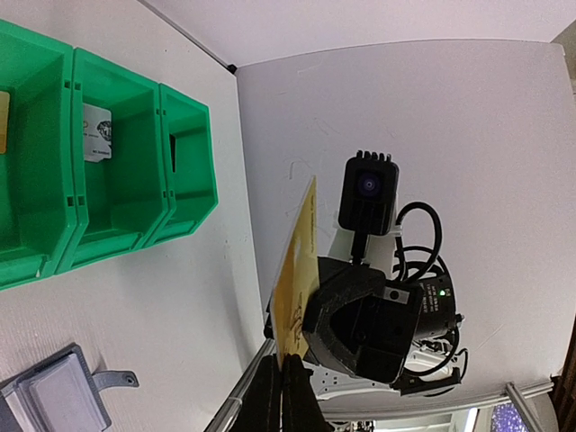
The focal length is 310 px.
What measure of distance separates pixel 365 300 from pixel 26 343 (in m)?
0.274

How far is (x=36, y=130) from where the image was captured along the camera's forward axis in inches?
7.15

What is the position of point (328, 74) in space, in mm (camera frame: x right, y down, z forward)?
(127, -349, 728)

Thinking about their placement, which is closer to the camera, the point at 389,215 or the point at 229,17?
the point at 389,215

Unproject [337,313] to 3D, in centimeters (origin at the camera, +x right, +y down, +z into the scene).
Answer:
(3.2, 5.8, 16.4)

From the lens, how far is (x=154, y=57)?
0.406 m

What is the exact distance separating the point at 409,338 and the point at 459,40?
2.641 feet

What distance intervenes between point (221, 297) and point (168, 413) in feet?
0.835

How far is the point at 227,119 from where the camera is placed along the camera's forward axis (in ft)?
2.214

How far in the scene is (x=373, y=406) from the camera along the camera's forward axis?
2.510 feet

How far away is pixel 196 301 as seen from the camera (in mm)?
478

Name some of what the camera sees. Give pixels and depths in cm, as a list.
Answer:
- silver card [97,134]: 27.1 cm

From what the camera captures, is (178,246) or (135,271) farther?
(178,246)

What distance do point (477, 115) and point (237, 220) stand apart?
2.142ft

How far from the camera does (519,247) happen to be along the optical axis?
2.095 ft

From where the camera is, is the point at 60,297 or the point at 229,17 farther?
the point at 229,17

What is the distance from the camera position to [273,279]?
0.796m

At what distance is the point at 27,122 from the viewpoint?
184 mm
